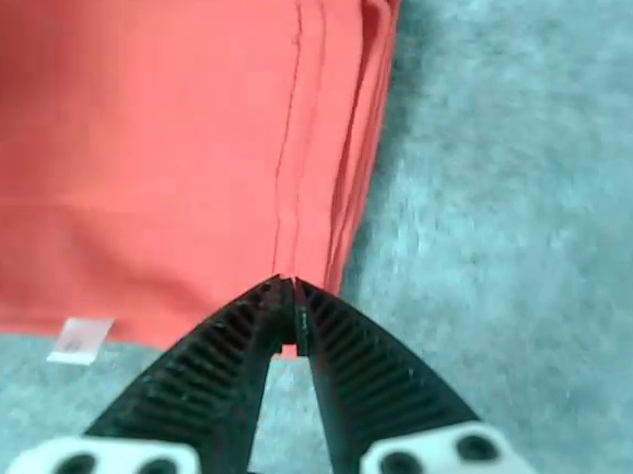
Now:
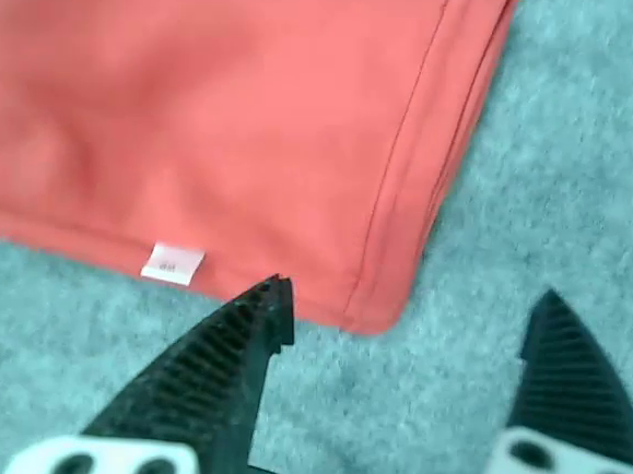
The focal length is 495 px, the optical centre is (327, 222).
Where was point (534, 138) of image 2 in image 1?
[460, 148]
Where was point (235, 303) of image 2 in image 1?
on the gripper
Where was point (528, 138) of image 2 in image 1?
[454, 149]
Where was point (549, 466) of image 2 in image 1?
on the gripper
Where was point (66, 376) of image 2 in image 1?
[46, 406]
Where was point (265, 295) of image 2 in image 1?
on the gripper
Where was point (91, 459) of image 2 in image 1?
on the gripper
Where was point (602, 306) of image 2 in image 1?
[556, 308]
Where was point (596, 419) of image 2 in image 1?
on the gripper
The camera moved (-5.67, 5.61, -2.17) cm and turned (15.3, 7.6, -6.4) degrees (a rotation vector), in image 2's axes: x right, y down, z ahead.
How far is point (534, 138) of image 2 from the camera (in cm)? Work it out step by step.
In image 1: (460, 148)
Lens distortion: small
With the camera's turn undone = (460, 148) rotated by (-15.3, -7.6, 6.4) degrees = (391, 292)
Shift in y = 292 - 138 = 154 px
Pixels from centre = 292 - 222 = 70 px
Depth = (focal length * move down - pixels from centre * move ahead) / shift = (495 * 5.61 - 70 * (-2.17)) / 154 = (2776.95 - (-151.9)) / 154 = 2928.85 / 154 = 19.0 cm
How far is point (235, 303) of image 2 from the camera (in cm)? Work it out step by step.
In image 1: it moves with the camera, so can't triangulate
Estimated depth ~ 11.7 cm
